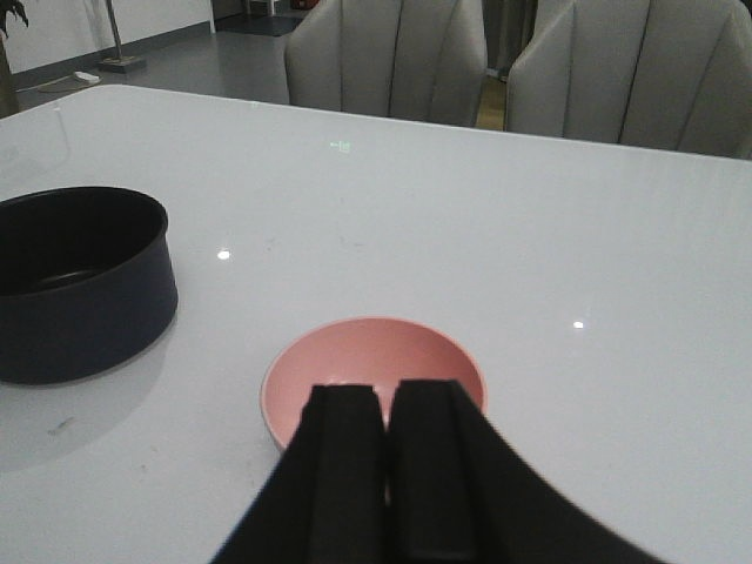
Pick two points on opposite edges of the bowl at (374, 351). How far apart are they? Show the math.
Physical size ≈ 13.3 cm
Edges: (261, 393), (469, 355)
Size in pixels = √((469 − 261)² + (393 − 355)²) = 211 px
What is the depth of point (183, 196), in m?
0.70
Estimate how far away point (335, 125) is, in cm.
91.4
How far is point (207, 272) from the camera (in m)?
0.56
